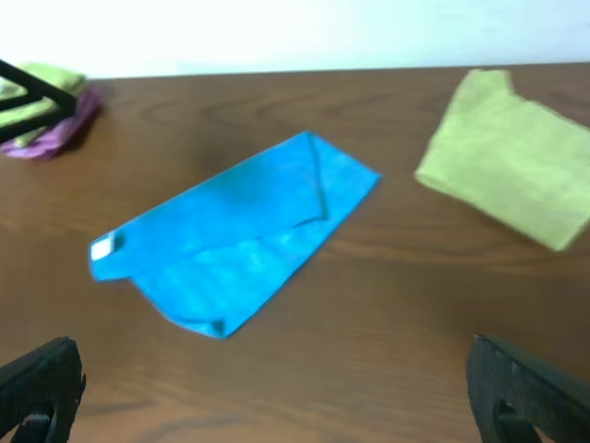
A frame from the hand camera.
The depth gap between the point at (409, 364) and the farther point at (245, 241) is 9.9 cm.
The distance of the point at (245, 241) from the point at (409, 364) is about 22.0 cm.
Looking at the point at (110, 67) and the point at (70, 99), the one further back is the point at (110, 67).
